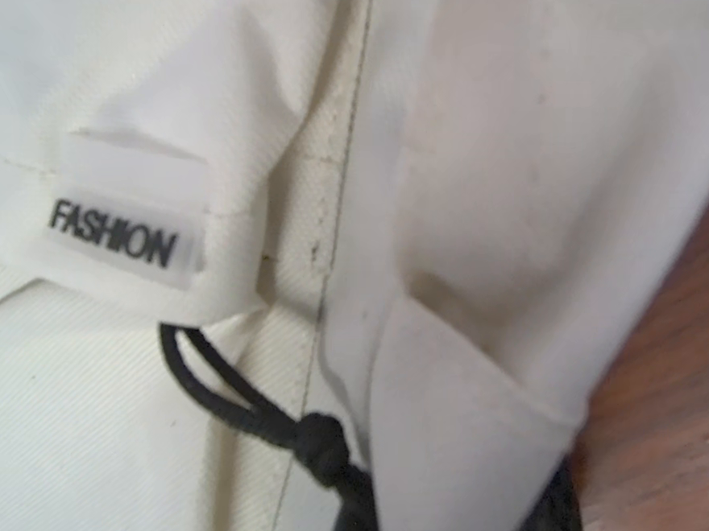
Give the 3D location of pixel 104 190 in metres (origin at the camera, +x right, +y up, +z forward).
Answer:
(-0.054, 0.016, 0.118)

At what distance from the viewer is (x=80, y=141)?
0.123 meters

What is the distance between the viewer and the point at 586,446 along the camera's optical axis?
0.170 m

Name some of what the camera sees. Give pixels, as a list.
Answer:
- black zipper pull cord (221,383)

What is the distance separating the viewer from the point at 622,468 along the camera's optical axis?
16.7 centimetres

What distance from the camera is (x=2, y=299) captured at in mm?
148

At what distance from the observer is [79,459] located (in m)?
0.151

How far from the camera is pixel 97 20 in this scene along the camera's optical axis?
11.7 cm

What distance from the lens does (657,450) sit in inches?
6.44

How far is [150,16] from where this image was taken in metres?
0.112

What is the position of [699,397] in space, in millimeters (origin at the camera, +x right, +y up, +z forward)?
(100, -35, 160)
